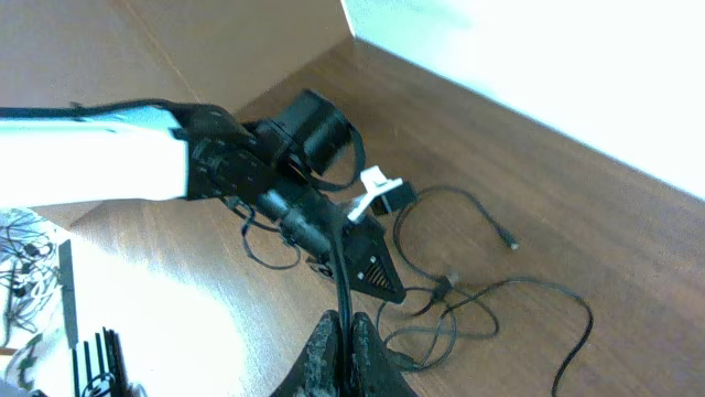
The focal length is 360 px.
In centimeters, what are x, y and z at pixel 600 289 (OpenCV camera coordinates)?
(28.8, 10.6, 40.5)

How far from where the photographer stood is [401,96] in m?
0.73

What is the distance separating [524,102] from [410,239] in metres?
0.30

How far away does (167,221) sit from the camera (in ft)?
2.31

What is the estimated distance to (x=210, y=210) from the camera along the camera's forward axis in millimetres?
684

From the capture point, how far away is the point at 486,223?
0.50 meters

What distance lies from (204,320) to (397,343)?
295mm

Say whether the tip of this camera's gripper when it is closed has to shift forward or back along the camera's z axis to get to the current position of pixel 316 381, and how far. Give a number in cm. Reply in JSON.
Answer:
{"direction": "back", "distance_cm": 3.6}

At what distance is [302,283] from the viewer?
52.5 cm

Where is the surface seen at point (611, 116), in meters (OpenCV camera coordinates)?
(0.350, -0.108, 0.471)

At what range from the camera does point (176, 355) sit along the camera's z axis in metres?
0.51

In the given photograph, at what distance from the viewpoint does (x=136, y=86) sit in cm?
74.1

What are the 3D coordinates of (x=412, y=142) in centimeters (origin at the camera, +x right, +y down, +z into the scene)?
(11.3, -9.7, 64.0)

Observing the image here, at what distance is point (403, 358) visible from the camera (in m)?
0.42

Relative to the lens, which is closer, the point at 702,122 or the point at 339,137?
the point at 339,137

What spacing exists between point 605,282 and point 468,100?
1.265ft

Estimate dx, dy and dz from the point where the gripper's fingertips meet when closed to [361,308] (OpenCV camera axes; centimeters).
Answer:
(1.7, 11.3, 38.1)

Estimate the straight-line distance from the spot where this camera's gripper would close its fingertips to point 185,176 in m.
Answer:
0.22

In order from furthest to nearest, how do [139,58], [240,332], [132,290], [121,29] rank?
[139,58] > [121,29] > [132,290] > [240,332]

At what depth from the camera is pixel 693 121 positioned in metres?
0.40

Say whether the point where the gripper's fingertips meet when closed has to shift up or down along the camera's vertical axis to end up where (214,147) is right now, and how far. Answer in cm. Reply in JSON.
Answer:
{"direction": "up", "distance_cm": 7.2}

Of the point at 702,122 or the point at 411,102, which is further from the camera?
the point at 411,102

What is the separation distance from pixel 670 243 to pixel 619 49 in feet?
0.77

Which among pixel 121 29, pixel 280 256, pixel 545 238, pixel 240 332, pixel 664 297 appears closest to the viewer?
pixel 664 297

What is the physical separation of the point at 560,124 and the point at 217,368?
0.62 metres

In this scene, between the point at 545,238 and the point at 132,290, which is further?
the point at 132,290

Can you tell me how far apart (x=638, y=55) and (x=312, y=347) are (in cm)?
50.8
